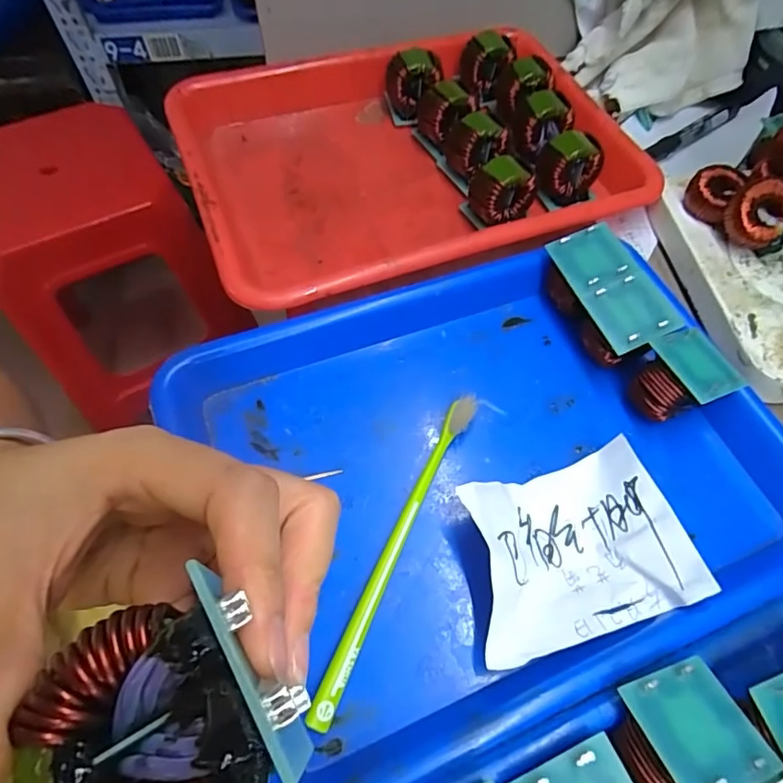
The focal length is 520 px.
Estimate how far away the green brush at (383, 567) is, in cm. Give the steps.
Edge pixels: (468, 397), (313, 730)
Actual size parallel to the image plane ≈ 19.9 cm
Apparent size = sqrt((468 - 313)^2 + (730 - 397)^2) = 367 px
Distance = focal length * actual size / apparent size = 520 * 19.9 / 367 = 28.2 cm
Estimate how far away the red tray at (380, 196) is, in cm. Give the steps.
Edge pixels: (219, 277), (649, 156)
Actual size parallel to the image plane ≈ 36.0 cm
Apparent size = sqrt((649 - 219)^2 + (277 - 156)^2) = 447 px
Distance = focal length * actual size / apparent size = 520 * 36.0 / 447 = 41.9 cm
